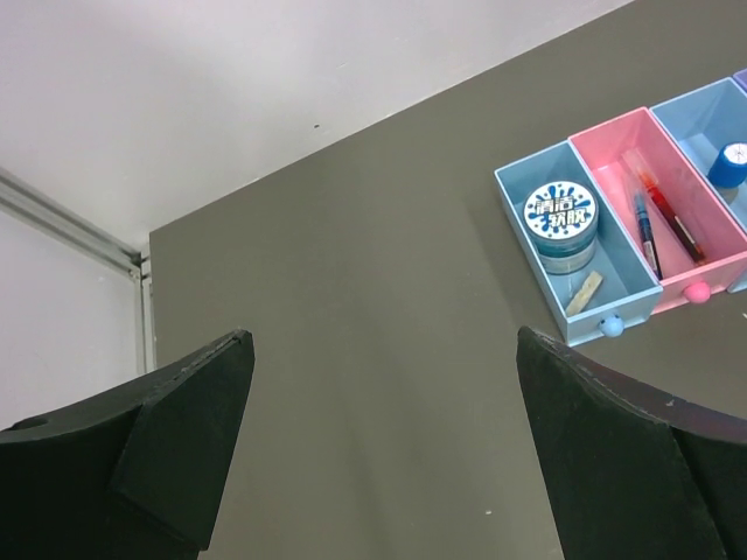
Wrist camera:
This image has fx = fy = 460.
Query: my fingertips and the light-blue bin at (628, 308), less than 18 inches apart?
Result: Yes.
